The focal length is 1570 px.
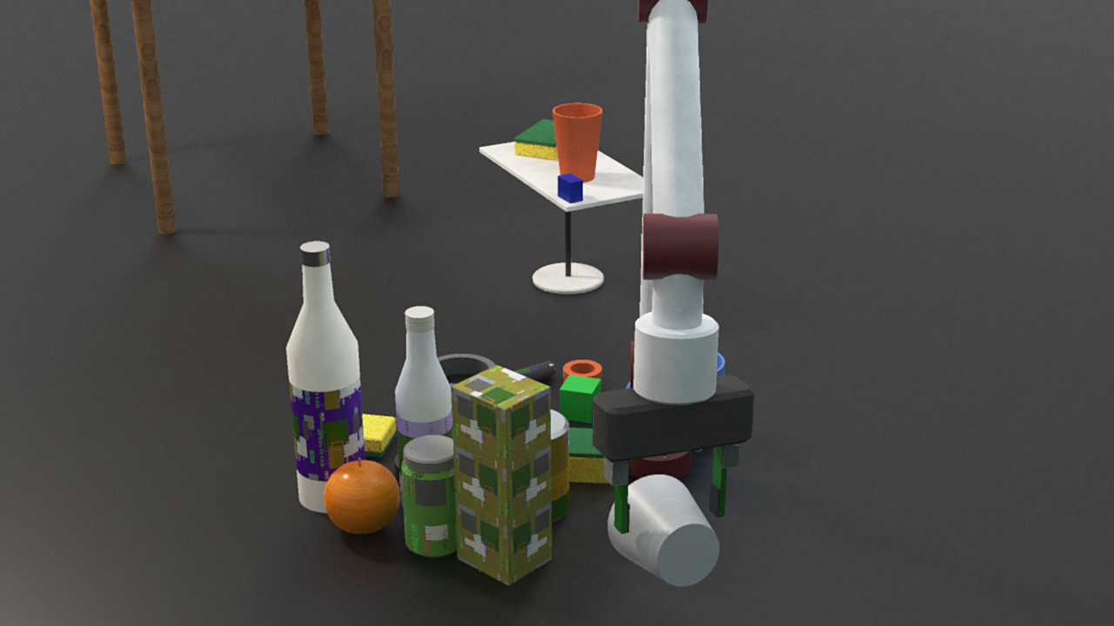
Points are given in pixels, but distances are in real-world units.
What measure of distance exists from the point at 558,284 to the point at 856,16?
1.795 metres

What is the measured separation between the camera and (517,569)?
1599 mm

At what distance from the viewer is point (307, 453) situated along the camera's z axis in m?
1.701

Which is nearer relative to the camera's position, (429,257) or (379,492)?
(379,492)

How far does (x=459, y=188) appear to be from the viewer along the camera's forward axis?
2.683m

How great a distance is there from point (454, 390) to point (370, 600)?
0.752 ft

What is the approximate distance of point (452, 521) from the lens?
5.338 feet

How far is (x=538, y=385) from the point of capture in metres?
1.558

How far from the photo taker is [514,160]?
7.448 feet

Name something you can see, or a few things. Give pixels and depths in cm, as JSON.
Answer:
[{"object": "block", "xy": [570, 188], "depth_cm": 209.6}]

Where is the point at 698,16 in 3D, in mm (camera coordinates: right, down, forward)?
(133, -279, 1473)

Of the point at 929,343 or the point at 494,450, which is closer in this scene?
the point at 494,450

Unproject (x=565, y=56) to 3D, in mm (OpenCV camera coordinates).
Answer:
(18, -568, 3461)

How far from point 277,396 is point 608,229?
2.361ft

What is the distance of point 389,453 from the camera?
72.71 inches

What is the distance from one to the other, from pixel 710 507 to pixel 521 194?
1245 millimetres

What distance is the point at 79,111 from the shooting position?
3.100m

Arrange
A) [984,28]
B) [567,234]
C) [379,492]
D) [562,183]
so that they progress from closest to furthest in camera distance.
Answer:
[379,492]
[562,183]
[567,234]
[984,28]
